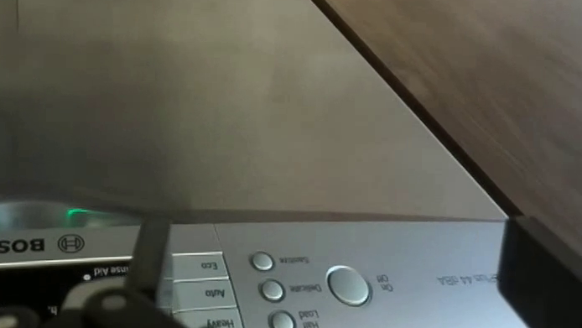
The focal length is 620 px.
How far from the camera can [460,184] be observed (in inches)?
16.26

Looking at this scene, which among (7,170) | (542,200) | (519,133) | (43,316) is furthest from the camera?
(519,133)

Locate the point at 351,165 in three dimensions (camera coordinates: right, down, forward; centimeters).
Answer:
(3.8, 0.1, 39.9)

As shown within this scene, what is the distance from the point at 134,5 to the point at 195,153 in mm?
217

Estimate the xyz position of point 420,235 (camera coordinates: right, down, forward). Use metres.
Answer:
(0.070, 0.039, 0.350)

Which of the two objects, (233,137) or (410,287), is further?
(233,137)

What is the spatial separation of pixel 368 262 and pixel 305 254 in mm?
34

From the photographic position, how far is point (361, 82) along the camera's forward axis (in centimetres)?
50.2

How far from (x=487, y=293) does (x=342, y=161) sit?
0.119 meters

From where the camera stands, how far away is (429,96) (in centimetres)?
52.0

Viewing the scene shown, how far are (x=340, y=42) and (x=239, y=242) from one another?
309 millimetres

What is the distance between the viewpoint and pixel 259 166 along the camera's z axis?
37.3 centimetres

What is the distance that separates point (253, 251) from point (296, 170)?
91 millimetres

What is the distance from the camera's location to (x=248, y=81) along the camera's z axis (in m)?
0.458

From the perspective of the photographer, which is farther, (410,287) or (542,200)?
(542,200)

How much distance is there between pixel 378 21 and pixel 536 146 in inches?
8.52

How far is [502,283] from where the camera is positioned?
16.9cm

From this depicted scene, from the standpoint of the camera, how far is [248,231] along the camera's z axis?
307mm

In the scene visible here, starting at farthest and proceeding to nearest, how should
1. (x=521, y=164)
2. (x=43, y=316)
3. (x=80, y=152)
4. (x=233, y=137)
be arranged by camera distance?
(x=521, y=164)
(x=233, y=137)
(x=80, y=152)
(x=43, y=316)

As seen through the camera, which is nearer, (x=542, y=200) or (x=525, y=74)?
(x=542, y=200)

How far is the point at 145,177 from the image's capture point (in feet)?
1.103

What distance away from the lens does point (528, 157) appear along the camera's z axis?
18.77 inches

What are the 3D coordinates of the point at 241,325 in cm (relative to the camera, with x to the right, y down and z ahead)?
(-2.1, 6.9, 26.3)
